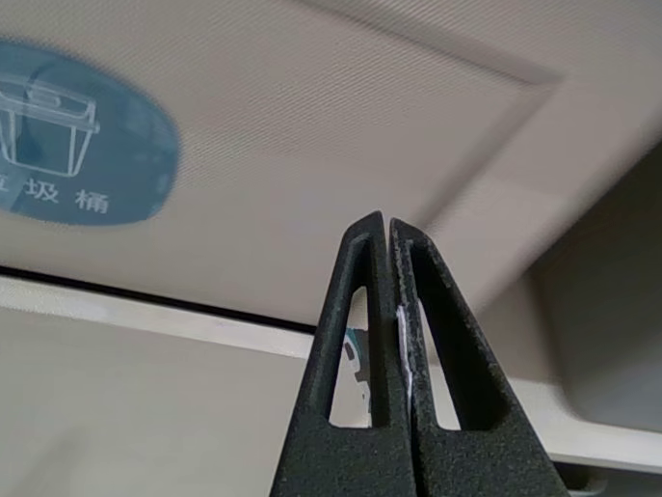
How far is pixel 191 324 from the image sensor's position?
322 millimetres

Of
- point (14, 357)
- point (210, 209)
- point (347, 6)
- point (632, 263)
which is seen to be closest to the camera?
point (347, 6)

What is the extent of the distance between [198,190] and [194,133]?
3.0 centimetres

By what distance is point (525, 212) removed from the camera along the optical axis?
0.259m

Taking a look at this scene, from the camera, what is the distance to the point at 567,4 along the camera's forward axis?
18.7 centimetres

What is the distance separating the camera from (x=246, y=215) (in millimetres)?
259

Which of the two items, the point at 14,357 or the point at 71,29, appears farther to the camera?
the point at 14,357

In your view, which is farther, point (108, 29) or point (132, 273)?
point (132, 273)

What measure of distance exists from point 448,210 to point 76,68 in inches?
5.72

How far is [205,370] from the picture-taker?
346 millimetres

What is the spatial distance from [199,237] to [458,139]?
0.377 ft

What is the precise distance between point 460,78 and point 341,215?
0.078 metres

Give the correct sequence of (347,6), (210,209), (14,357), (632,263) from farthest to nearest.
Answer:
(632,263), (14,357), (210,209), (347,6)

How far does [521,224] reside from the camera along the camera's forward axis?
264 millimetres

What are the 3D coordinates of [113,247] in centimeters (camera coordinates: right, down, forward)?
(-9.4, 0.0, 27.1)

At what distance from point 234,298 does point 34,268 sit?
0.300 ft

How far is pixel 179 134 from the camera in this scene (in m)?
0.222

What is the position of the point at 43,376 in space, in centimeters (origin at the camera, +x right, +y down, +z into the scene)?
(-15.5, 6.9, 33.7)

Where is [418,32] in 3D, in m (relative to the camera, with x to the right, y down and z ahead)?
(0.026, -0.065, 0.192)

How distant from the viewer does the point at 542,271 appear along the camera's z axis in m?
0.608

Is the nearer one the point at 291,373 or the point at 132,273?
the point at 132,273

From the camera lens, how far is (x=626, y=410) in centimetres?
52.9

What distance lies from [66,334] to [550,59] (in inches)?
9.83
